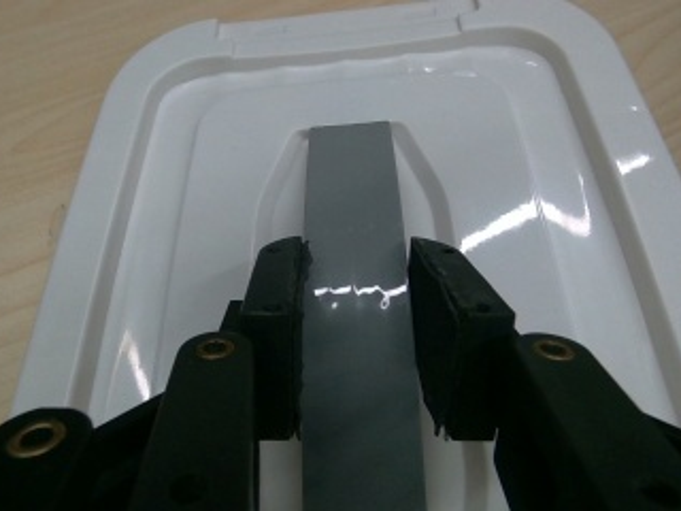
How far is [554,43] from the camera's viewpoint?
0.18 m

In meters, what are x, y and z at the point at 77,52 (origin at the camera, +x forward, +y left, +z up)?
(0.190, 0.112, 0.087)

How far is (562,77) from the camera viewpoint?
6.85 inches

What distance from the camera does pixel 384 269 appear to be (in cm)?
9.9

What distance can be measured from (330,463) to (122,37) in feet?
0.65

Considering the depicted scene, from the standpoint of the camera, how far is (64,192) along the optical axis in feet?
0.53

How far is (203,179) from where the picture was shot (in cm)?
13.6

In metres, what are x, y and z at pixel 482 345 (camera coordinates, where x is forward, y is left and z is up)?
(0.071, -0.021, -0.014)

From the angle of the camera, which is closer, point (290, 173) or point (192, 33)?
point (290, 173)

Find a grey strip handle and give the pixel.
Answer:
[350, 179]

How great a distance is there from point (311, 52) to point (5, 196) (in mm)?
125

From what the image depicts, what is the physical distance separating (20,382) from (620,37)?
0.26m

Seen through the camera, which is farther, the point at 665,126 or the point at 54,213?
the point at 665,126

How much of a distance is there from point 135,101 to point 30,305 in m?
0.08

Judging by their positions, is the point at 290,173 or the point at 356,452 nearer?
the point at 356,452

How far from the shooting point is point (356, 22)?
0.19 meters

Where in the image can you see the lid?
(556, 160)

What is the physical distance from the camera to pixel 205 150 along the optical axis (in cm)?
14.3

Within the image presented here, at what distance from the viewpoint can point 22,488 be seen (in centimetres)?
4.8
